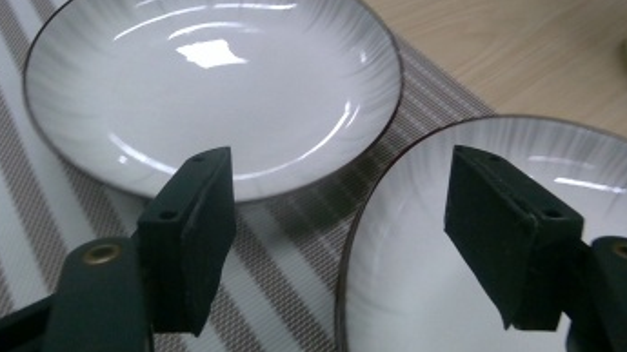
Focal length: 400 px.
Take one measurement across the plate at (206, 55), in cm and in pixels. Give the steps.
Real size ≈ 17.7 cm
Edge pixels: (24, 79), (400, 79)
Apparent size = 400 − 24 = 376 px
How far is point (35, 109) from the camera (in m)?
0.166
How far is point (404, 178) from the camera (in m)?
0.160
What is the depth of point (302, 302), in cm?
16.1
